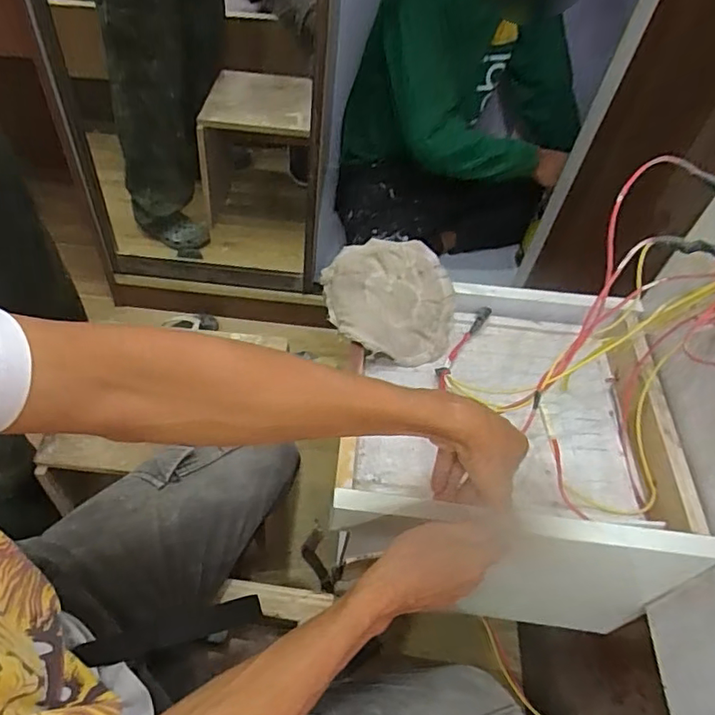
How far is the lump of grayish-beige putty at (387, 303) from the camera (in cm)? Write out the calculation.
Opposite edges: (324, 300), (454, 300)
Physical size ≈ 16.4 cm
Size in the image = 454 - 324 = 130 px
Focal length ≈ 530 px
Depth = focal length · physical size / size in the image = 530 · 16.4 / 130 = 66.9 cm
